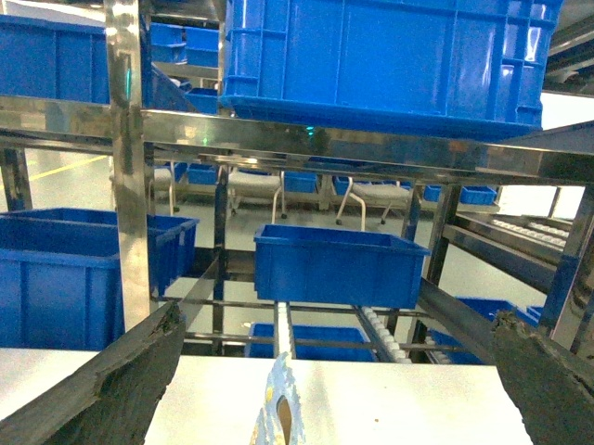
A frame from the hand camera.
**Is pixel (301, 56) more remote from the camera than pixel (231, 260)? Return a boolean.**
false

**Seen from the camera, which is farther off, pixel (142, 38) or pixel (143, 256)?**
pixel (143, 256)

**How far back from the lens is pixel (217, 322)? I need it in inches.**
53.1

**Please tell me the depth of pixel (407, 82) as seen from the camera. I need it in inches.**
17.7

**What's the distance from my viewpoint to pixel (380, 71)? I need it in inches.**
17.5

